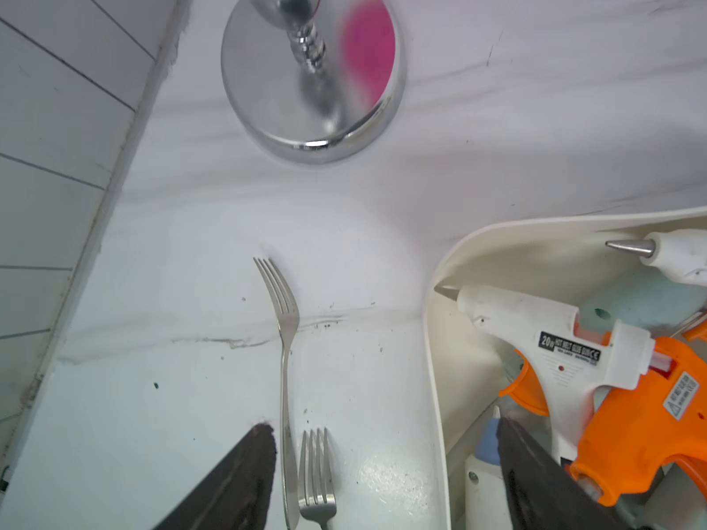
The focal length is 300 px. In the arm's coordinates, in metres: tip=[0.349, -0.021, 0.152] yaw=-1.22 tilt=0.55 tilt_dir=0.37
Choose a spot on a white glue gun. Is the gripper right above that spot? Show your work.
White glue gun: pixel (701, 256)
Where the gripper would land: (379, 349)
Offset right in the picture: about 0.170 m
Offset up in the picture: about 0.059 m
Picture right, in the arm's axes = (cos(yaw), sin(yaw)) = (cos(-1.22), sin(-1.22)) = (0.344, -0.939)
Picture up, in the arm's axes = (-sin(yaw), cos(yaw)) = (0.939, 0.344)
Move = offset right * picture right + offset up * picture up = 0.170 * (0.344, -0.939) + 0.059 * (0.939, 0.344) = (0.114, -0.139) m
New position = tip + move = (0.349, -0.021) + (0.114, -0.139) = (0.463, -0.160) m
Length of the move = sqrt(0.114^2 + (-0.139)^2) = 0.180 m
Lined up (within 0.02 m)? 0.180 >= 0.02, so no
